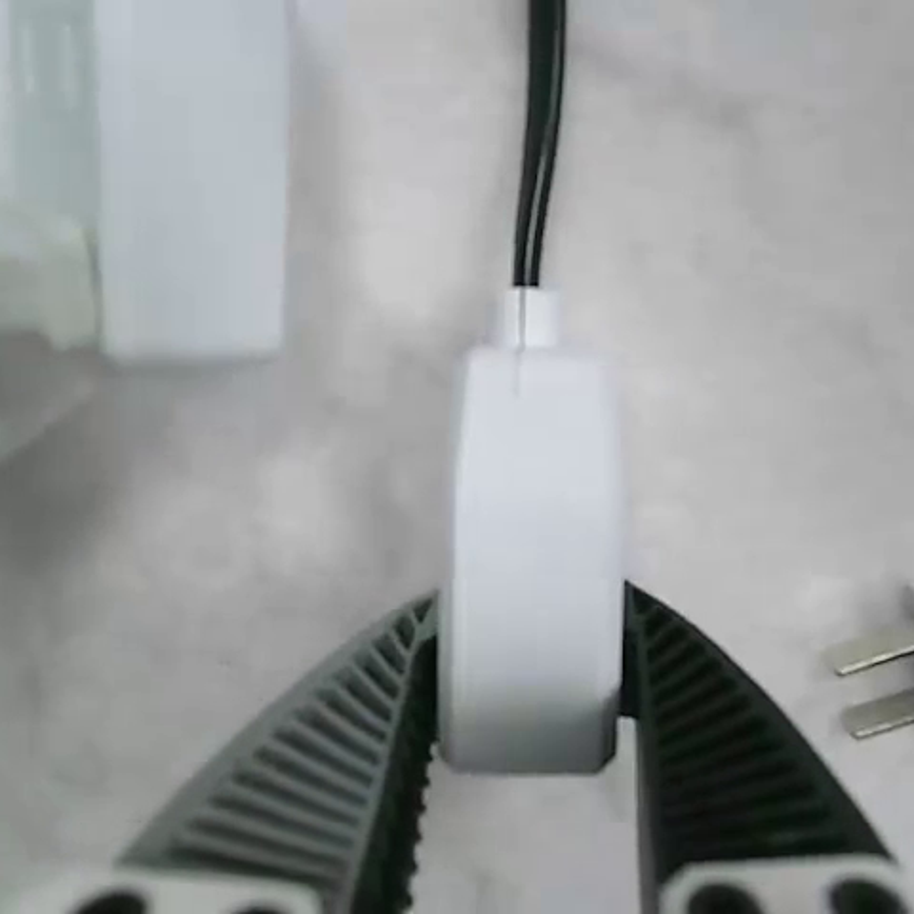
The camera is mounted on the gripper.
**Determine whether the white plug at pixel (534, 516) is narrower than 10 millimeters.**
No

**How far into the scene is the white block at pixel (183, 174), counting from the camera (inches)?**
Estimated at 3.6 inches.

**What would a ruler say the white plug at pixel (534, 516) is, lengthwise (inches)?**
That's around 2.3 inches.

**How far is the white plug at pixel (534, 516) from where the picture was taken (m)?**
I'd say 0.102 meters.

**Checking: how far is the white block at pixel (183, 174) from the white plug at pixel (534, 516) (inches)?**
Roughly 2.1 inches.

